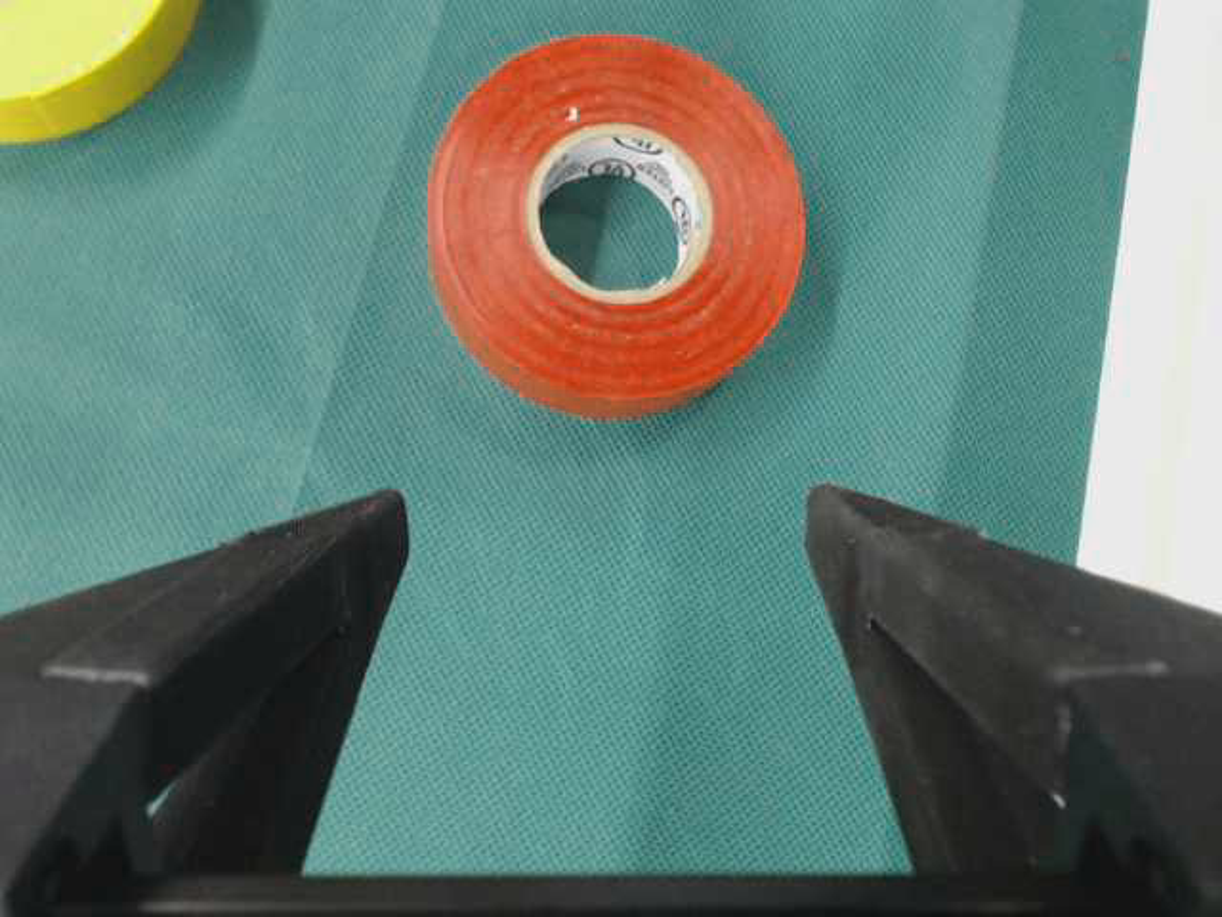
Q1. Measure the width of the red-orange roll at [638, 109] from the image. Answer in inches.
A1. That'd be about 2.9 inches.

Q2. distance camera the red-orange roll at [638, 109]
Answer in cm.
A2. 24.3 centimetres from the camera.

